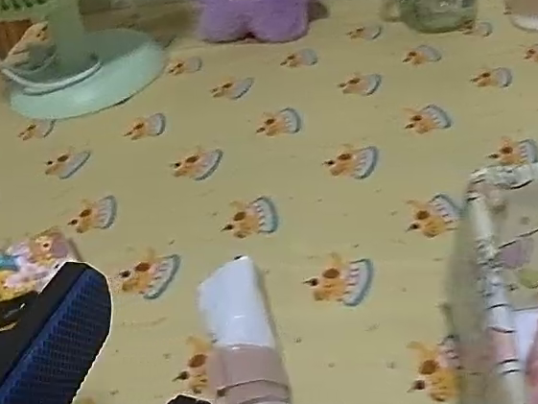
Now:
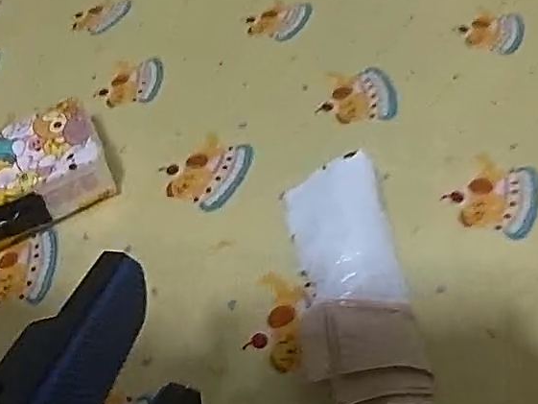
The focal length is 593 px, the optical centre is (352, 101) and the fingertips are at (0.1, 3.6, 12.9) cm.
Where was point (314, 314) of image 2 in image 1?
[215, 355]
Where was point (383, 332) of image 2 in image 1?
[256, 363]
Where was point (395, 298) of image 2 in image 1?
[265, 344]
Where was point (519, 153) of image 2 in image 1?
[360, 249]
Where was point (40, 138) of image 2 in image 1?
[35, 254]
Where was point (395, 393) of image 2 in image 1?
[262, 397]
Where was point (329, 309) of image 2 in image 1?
[224, 351]
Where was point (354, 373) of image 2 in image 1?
[237, 386]
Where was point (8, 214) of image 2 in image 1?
[16, 305]
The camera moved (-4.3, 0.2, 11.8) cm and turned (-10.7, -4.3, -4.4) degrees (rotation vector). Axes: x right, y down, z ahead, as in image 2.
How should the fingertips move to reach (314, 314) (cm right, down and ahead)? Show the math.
Match in image 1: (215, 355)
Lens distortion: too large to triangulate
Estimated depth ≈ 17.7 cm
Right of the camera ≈ -1.2 cm
Down from the camera ≈ 6.7 cm
Offset = (right, down, depth) - fingertips = (-1.2, 6.7, 17.7) - (0.1, 3.6, 12.9) = (-1.3, 3.1, 4.8) cm
Is that point where the fingertips would close? no
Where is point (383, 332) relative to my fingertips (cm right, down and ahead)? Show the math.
Match in image 1: (256, 363)
Lens distortion: too large to triangulate
Estimated depth ≈ 16.7 cm
Right of the camera ≈ 0.9 cm
Down from the camera ≈ 6.9 cm
Offset = (right, down, depth) - fingertips = (0.9, 6.9, 16.7) - (0.1, 3.6, 12.9) = (0.8, 3.3, 3.8) cm
Is that point where the fingertips would close? no
